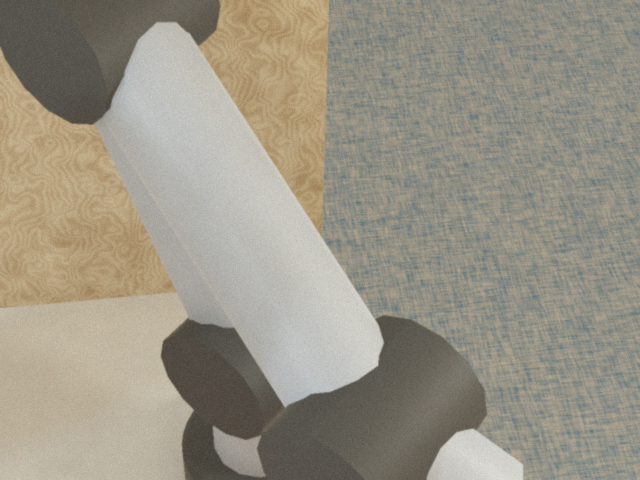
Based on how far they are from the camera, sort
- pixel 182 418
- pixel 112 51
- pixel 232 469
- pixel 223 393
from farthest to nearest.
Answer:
pixel 182 418
pixel 232 469
pixel 223 393
pixel 112 51

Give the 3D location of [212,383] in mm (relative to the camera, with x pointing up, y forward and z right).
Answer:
(-83, 701, -63)

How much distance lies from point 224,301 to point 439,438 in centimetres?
12.4

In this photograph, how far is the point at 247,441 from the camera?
0.754m

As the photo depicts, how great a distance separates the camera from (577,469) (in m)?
1.768

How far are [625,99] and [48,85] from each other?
1900 millimetres

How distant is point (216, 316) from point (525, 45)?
1902 millimetres

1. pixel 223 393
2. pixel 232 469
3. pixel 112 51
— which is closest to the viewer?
pixel 112 51

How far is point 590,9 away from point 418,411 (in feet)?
7.025

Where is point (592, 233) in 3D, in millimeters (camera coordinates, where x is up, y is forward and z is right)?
(11, 2103, 475)

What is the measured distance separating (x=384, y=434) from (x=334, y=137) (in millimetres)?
1731

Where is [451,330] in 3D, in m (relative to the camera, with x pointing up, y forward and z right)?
(-0.146, 1.945, 0.212)

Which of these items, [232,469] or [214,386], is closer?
[214,386]

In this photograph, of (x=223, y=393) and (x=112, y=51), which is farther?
(x=223, y=393)

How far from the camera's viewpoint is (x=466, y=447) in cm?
58.1

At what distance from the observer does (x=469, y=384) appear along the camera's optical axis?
588mm

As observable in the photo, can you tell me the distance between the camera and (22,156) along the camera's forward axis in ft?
2.675

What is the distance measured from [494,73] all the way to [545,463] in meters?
0.914

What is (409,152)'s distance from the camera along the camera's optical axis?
223.8cm

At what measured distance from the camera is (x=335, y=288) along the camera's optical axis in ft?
1.920

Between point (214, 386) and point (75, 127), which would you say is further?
point (75, 127)

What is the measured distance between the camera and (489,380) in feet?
6.159

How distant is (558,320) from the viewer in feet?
6.444
